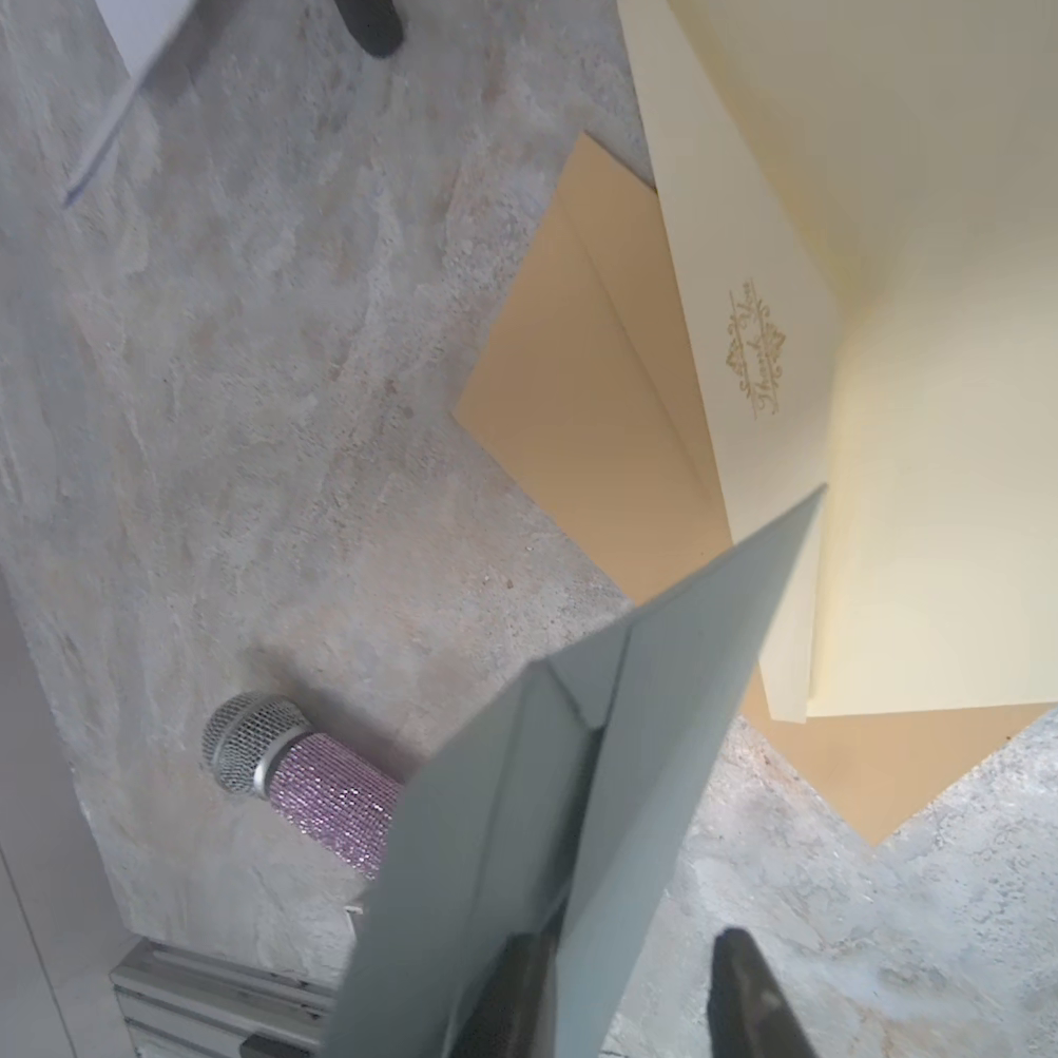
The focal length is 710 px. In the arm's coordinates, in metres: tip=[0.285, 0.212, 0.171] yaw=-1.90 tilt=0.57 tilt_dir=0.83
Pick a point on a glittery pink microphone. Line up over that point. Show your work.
Glittery pink microphone: at (268, 752)
Spot straight below the gripper: (880, 618)
Gap right in the image ≈ -0.274 m
Gap up in the image ≈ -0.101 m
Image right, in the arm's axes = (cos(yaw), sin(yaw)) = (cos(-1.90), sin(-1.90)) = (-0.323, -0.946)
Image up, in the arm's axes = (-sin(yaw), cos(yaw)) = (0.946, -0.323)
Move = gap right × image right + gap up × image up = -0.274 × (-0.323, -0.946) + (-0.101) × (0.946, -0.323) = (-0.007, 0.292) m
New position = tip + move = (0.285, 0.212) + (-0.007, 0.292) = (0.278, 0.504) m
Distance to move = √((-0.007)² + 0.292²) = 0.292 m
Lined up to begin with (within 0.02 m)? 0.292 ≥ 0.02, so no
